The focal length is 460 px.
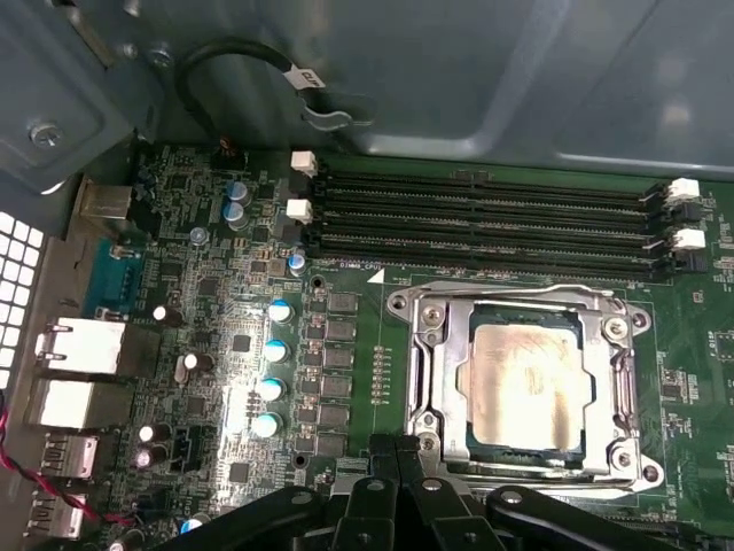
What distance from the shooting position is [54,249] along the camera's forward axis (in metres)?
0.147

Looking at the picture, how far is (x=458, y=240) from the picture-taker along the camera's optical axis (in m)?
0.181

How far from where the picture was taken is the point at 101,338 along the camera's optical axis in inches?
5.67

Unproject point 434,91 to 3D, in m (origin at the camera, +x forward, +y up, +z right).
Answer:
(0.158, 0.066, 0.024)

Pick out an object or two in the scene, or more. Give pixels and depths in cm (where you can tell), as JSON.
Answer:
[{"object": "thin lever wire", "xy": [505, 292]}, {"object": "cpu cover", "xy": [442, 366], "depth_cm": 16.6}]

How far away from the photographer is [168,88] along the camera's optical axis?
15.4 cm

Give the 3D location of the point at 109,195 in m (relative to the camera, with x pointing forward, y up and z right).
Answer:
(0.160, 0.030, -0.090)

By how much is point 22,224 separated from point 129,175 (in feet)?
0.192

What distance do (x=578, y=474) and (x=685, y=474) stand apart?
4.1 cm

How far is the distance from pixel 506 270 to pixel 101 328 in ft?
0.478

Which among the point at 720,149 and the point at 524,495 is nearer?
the point at 524,495

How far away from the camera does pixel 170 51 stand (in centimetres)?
14.1

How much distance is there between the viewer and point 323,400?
0.545ft

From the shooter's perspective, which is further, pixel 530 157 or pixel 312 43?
pixel 530 157

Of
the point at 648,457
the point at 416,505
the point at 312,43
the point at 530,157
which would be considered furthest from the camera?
the point at 530,157

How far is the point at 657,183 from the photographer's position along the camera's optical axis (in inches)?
6.99

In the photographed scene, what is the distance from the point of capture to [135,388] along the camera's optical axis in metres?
0.168

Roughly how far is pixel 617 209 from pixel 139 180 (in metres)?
0.197
